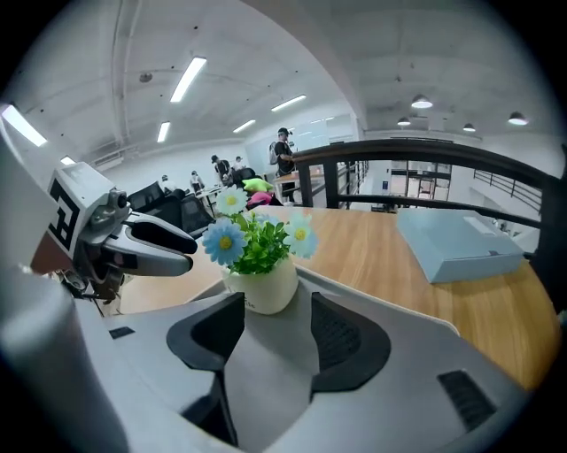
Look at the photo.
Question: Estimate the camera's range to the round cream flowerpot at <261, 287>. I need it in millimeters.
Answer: 175 mm from the camera.

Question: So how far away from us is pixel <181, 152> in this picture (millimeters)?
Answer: Approximately 3992 mm.

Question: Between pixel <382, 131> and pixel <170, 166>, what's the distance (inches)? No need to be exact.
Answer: 344 in

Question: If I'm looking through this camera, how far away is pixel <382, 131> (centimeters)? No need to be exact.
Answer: 432 cm.

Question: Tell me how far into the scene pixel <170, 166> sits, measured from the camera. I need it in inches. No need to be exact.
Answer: Somewhere near 150 in.

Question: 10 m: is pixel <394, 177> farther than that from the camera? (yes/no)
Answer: no

